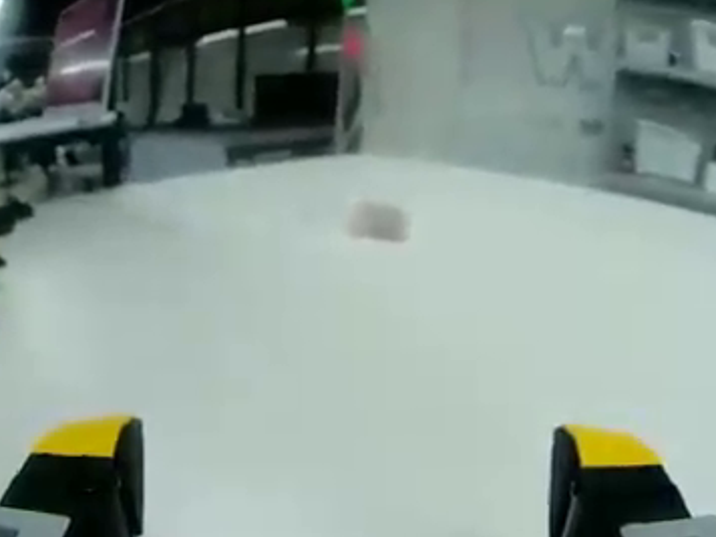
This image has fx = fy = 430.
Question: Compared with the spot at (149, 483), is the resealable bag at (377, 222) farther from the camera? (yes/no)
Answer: yes

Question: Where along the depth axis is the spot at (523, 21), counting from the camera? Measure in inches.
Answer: About 89.4 in.

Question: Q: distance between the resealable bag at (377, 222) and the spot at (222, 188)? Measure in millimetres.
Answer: Approximately 352 mm.

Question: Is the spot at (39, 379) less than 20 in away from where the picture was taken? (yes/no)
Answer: yes

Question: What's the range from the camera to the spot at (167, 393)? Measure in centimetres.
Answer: That's 20.1 cm.

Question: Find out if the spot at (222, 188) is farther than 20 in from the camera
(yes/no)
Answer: yes

